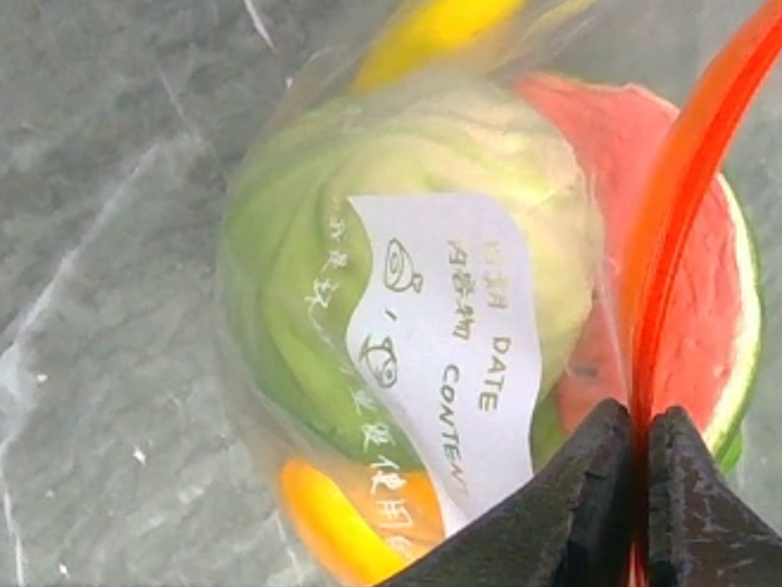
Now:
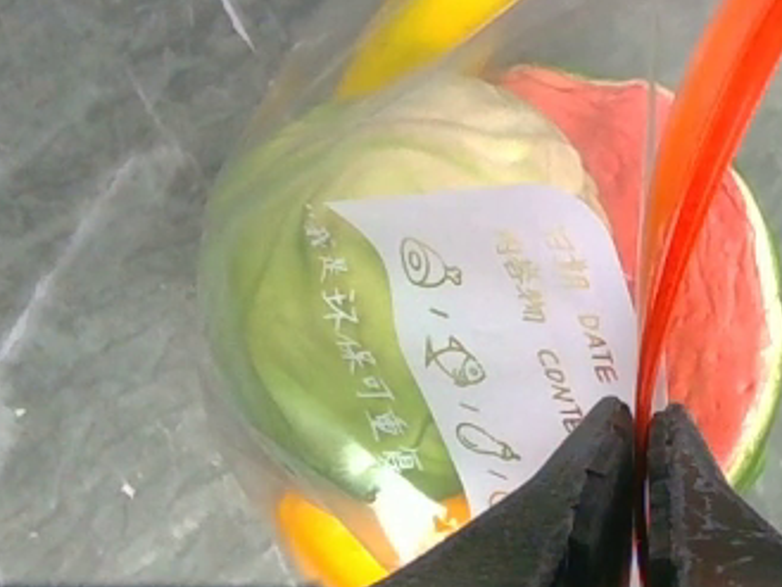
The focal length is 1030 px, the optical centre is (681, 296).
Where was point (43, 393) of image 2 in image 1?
[64, 361]
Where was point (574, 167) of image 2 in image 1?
[568, 161]
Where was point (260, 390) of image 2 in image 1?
[268, 350]
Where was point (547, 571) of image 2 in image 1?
on the gripper
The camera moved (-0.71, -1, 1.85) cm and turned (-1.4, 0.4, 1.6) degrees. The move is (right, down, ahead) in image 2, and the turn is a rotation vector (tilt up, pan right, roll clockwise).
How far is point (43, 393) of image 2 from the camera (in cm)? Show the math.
In image 1: (64, 361)
Lens distortion: small
Without the rotation = (64, 361) rotated by (1.4, -0.4, -1.6) degrees = (57, 353)
Shift in y = 353 − 393 = -40 px
Pixels from centre = 353 − 296 = 57 px
Depth = (focal length × move down − pixels from centre × move ahead) / shift = (1030 × (-1) − 57 × 1.85) / (-40) = (-1030 − 105.45) / (-40) = -1135.45 / (-40) = 28.4 cm
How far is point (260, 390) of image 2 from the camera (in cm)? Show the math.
In image 1: (268, 350)
Lens distortion: small
Without the rotation = (268, 350) rotated by (1.4, -0.4, -1.6) degrees = (261, 337)
Shift in y = 337 − 390 = -53 px
Pixels from centre = 337 − 296 = 41 px
Depth = (focal length × move down − pixels from centre × move ahead) / shift = (1030 × (-1) − 41 × 1.85) / (-53) = (-1030 − 75.85) / (-53) = -1105.85 / (-53) = 20.9 cm
